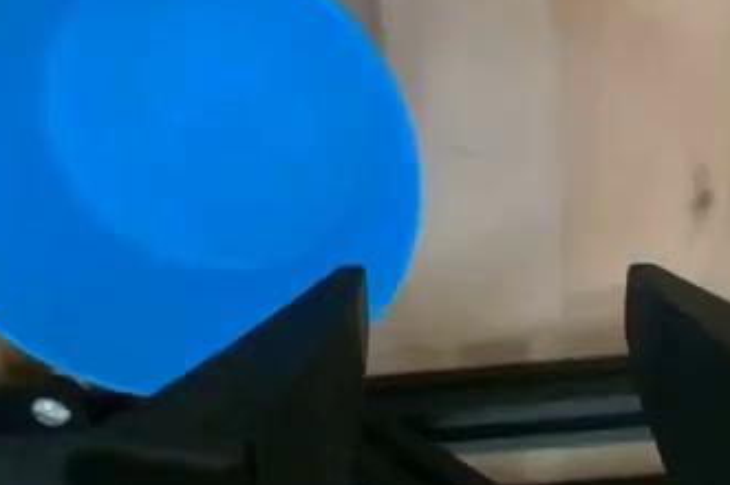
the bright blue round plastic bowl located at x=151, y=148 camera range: 20 cm.
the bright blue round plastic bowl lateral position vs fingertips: Left by 9 cm.
